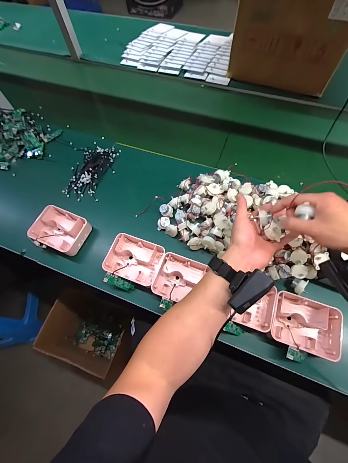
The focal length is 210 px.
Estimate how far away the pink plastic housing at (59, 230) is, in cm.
55.1
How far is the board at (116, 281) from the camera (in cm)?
48.6
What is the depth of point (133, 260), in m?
0.488
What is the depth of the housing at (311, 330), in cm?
43.2
